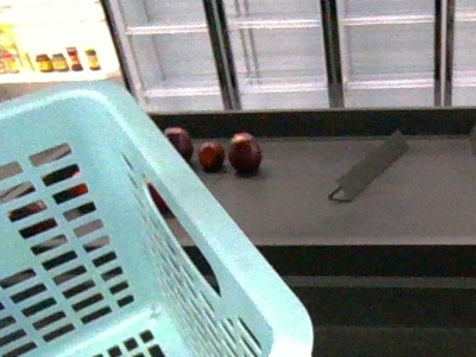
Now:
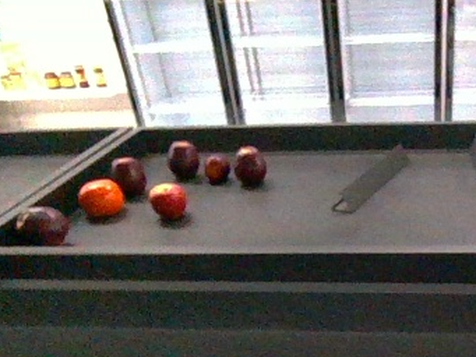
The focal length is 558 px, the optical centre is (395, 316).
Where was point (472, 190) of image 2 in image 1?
[472, 177]
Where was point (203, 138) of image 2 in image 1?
[197, 124]
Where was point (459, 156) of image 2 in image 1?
[459, 142]
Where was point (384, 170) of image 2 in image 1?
[383, 157]
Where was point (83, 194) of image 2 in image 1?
hidden
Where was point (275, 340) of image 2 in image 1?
hidden
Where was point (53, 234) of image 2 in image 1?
hidden
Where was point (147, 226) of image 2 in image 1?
hidden
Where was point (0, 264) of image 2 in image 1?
out of view
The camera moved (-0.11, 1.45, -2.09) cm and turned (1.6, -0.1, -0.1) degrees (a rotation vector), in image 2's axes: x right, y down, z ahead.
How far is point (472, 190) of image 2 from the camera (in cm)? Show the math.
Match in image 1: (472, 177)
Lens distortion: small
Without the rotation = (472, 177) rotated by (-1.6, 0.1, 0.1) degrees = (473, 194)
Parallax in y = 194 - 190 = 4 px, too small to triangulate
Depth by eye ~ 125.9 cm
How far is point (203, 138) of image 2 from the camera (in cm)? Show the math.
Match in image 1: (197, 124)
Lens distortion: small
Without the rotation = (197, 124) rotated by (-1.6, 0.1, 0.1) degrees = (200, 141)
Parallax in x = 200 - 203 = -3 px, too small to triangulate
Depth by eye ~ 150.4 cm
